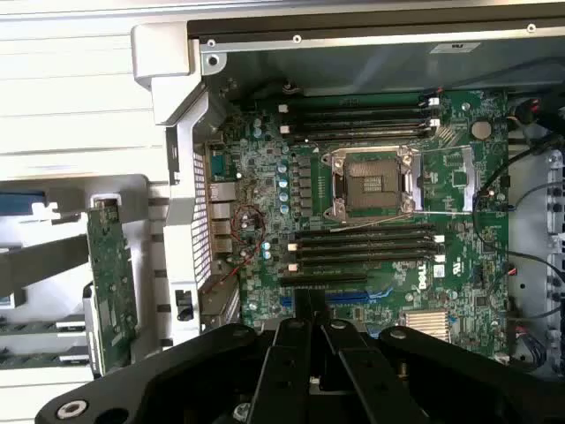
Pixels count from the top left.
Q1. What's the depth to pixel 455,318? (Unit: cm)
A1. About 36.7 cm.

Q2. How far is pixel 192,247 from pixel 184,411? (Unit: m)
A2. About 0.125 m.

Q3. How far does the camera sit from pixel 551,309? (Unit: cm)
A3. About 36.6 cm.

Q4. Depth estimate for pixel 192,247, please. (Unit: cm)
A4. About 20.9 cm.

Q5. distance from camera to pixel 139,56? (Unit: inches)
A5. About 8.0 in.

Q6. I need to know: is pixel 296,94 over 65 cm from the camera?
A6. No.

